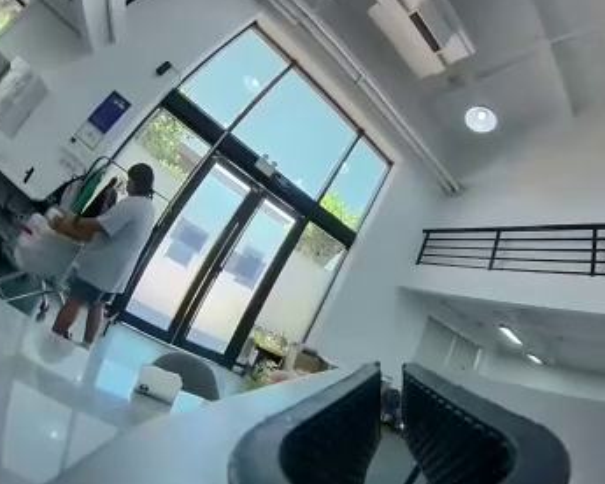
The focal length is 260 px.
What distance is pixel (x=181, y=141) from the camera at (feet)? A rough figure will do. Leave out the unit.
11
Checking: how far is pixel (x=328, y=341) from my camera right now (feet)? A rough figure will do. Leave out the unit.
13
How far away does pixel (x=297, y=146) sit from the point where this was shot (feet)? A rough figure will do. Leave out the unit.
13
